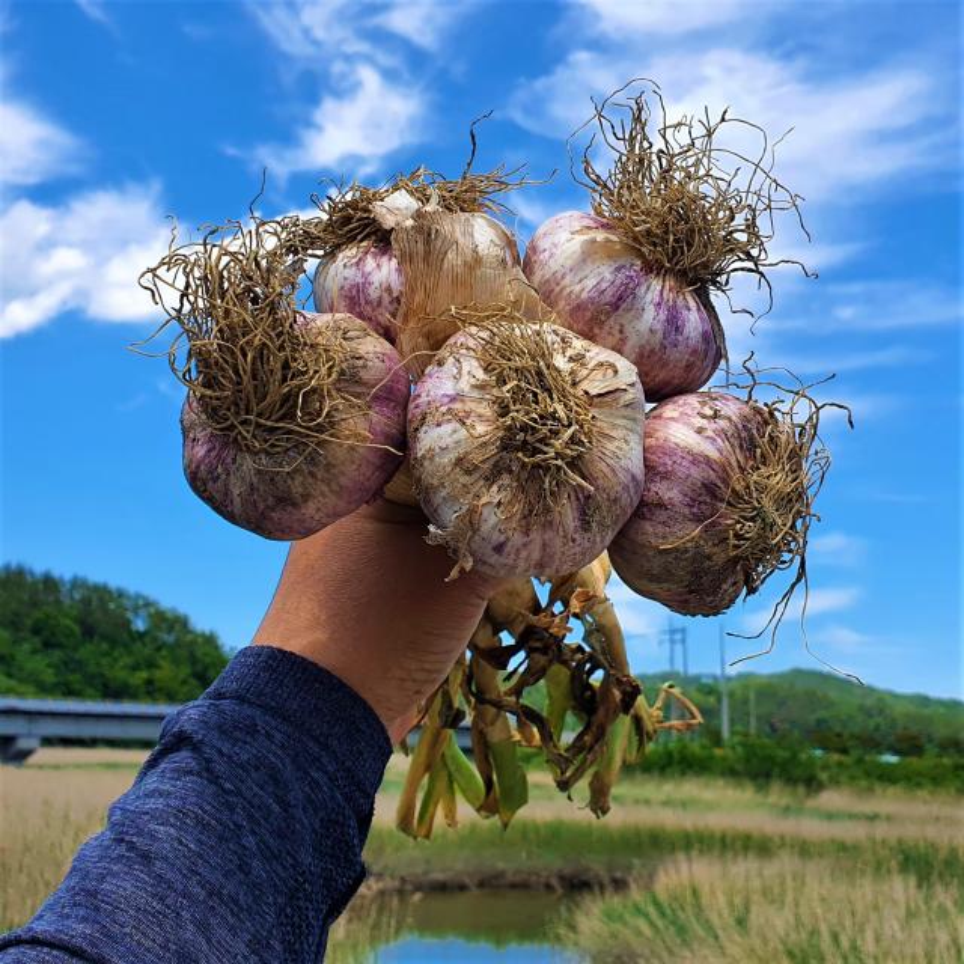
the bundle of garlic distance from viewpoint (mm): 605
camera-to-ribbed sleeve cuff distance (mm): 666
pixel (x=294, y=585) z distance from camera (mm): 710
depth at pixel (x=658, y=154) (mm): 733
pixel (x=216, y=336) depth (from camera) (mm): 626
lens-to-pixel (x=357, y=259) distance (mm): 691
